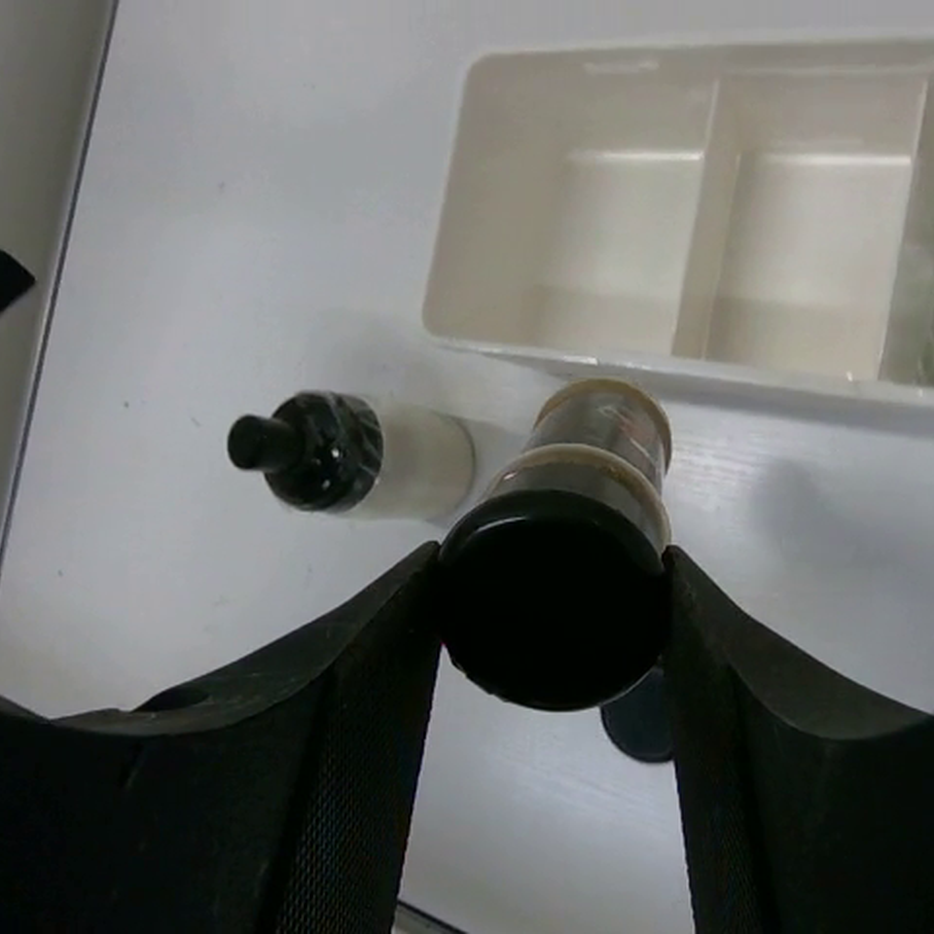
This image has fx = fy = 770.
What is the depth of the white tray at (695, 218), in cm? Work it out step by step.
True size ≈ 14.2 cm
Edges: (794, 392), (823, 45)
Size in the image = √((823 − 794)² + (392 − 45)²) = 348 px
Distance from the camera = focal length × true size ÷ size in the image = 770 × 14.2 ÷ 348 = 31.4 cm
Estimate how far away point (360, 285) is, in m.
0.488
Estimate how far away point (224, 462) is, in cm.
52.1
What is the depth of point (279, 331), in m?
0.511
